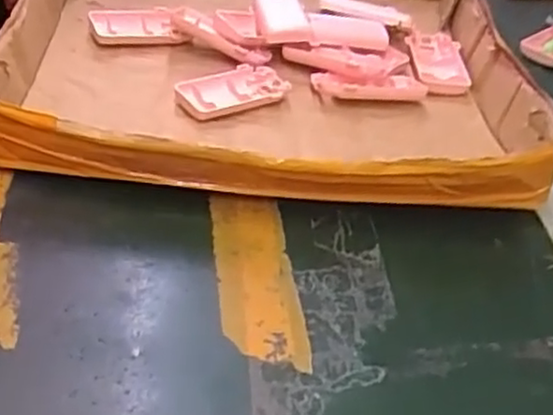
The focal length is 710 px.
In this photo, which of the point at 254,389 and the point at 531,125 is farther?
the point at 531,125

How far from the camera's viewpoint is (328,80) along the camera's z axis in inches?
23.44

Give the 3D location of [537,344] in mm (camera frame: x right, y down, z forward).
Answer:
(154, 81, 443)

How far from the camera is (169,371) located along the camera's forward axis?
0.38 metres

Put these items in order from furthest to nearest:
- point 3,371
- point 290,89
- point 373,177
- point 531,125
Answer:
point 290,89
point 531,125
point 373,177
point 3,371

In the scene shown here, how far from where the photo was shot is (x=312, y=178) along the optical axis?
0.46 m

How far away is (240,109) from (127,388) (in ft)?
0.85

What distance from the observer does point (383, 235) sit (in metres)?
0.49

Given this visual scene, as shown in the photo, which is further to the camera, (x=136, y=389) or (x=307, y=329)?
(x=307, y=329)

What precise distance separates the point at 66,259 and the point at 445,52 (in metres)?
0.42

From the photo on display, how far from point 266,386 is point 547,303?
0.644ft

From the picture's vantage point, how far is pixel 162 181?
47.3 centimetres

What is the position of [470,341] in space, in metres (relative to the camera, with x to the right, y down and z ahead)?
(0.114, 0.079, 0.436)

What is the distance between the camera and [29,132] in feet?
1.44

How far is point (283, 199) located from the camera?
48.8 centimetres

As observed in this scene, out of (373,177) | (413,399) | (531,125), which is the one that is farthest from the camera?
(531,125)

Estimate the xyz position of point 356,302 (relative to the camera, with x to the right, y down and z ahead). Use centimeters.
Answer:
(4.9, 5.8, 44.5)

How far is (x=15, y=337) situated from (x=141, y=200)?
0.14 meters

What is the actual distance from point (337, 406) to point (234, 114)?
25.3 cm

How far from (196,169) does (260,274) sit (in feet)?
0.26

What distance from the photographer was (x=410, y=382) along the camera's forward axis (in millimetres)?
408

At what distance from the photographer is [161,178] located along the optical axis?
1.542ft
